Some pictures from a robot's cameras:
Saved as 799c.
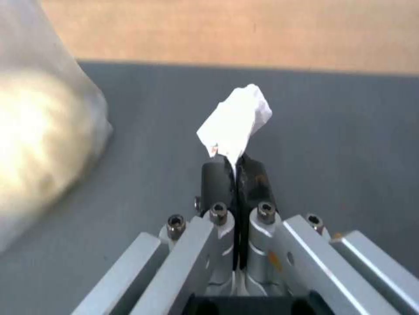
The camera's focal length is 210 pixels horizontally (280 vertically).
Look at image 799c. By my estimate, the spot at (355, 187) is 13.1 cm from the camera.
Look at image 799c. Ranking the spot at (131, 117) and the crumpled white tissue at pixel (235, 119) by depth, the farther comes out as the spot at (131, 117).
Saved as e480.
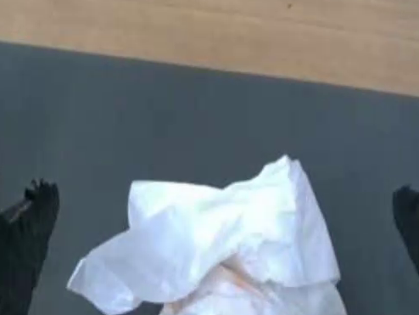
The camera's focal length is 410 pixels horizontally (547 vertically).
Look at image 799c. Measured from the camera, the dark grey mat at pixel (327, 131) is 15.2 cm away.
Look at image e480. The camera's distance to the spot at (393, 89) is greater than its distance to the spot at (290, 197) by 8.1 cm.
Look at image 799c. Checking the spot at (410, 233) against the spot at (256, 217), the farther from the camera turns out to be the spot at (410, 233).
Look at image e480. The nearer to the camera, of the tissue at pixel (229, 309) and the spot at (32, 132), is the tissue at pixel (229, 309).
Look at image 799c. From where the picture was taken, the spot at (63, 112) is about 14.1 cm away.
